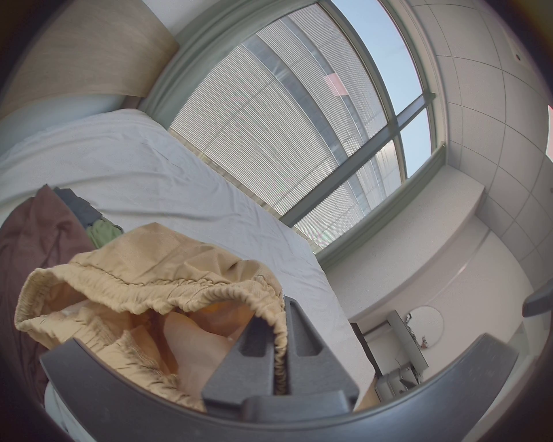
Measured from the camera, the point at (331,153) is 52.0 inches away.
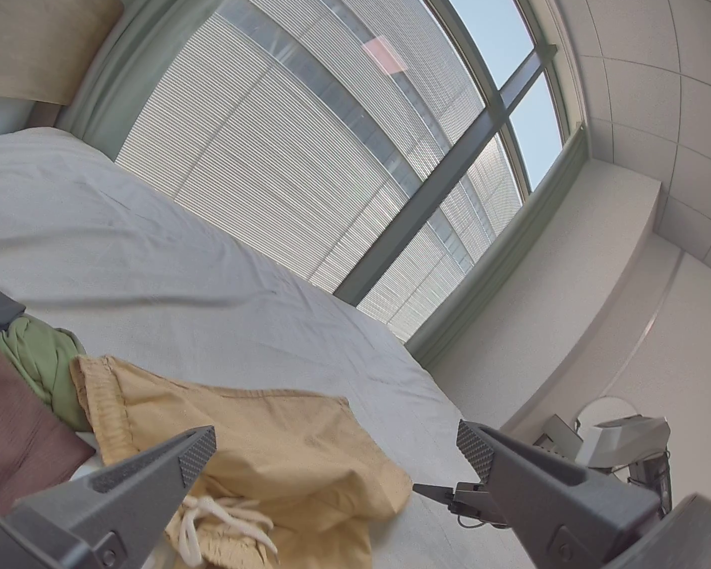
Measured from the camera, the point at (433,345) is 79.2 inches away.
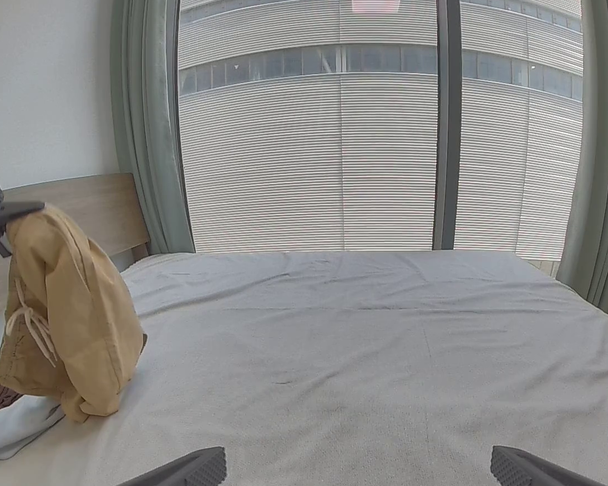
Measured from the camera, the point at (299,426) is 14.5 inches away.
